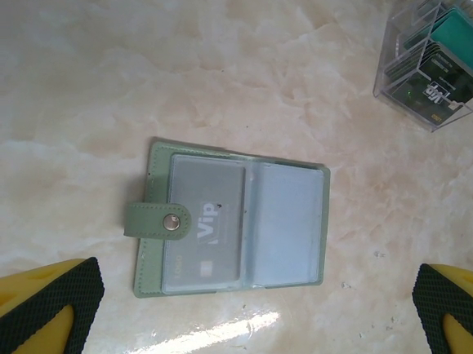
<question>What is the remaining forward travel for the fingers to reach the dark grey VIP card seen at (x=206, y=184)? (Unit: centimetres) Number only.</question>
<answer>13.5</answer>
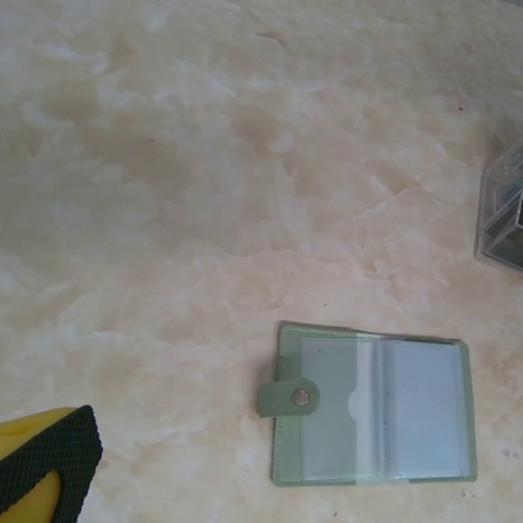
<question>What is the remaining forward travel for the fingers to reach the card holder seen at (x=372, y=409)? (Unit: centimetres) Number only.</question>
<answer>17.1</answer>
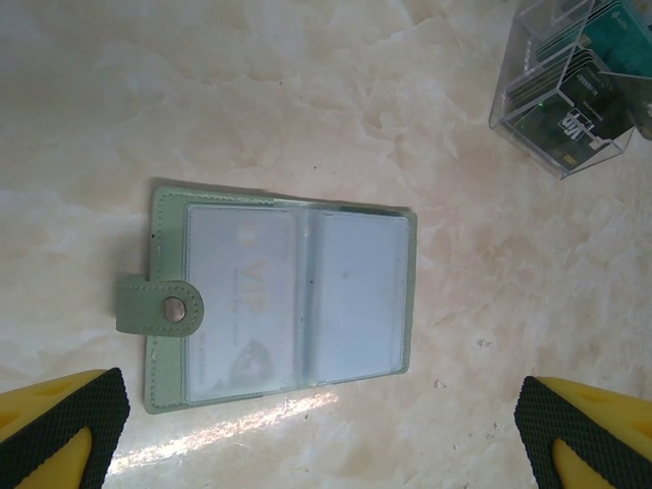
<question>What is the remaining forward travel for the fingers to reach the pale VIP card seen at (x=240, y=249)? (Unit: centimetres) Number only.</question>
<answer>11.0</answer>
